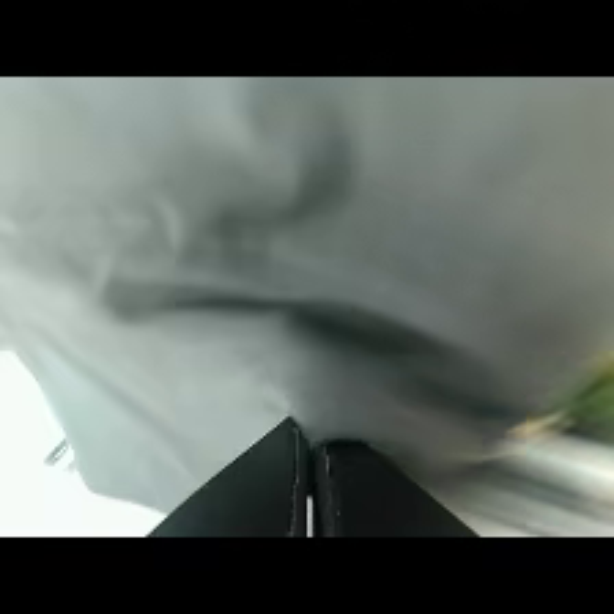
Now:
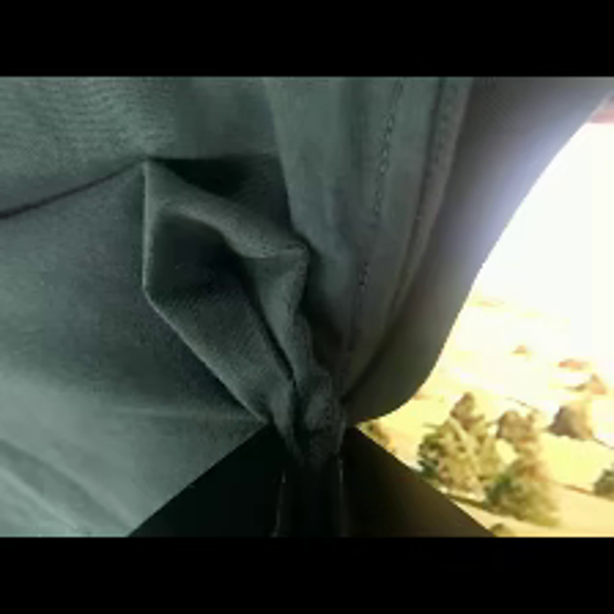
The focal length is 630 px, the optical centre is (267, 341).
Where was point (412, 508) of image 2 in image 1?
on the gripper
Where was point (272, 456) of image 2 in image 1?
on the gripper
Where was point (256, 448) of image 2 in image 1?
on the gripper
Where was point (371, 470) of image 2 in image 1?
on the gripper
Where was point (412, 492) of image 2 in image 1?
on the gripper
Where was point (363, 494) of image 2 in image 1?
on the gripper
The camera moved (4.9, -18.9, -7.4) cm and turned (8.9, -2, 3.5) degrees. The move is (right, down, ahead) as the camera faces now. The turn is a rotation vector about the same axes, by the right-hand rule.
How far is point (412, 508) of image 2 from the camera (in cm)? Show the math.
Match in image 1: it moves with the camera, so can't triangulate
Depth ~ 11.1 cm
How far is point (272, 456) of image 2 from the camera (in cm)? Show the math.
Match in image 1: it moves with the camera, so can't triangulate
Depth ~ 13.6 cm
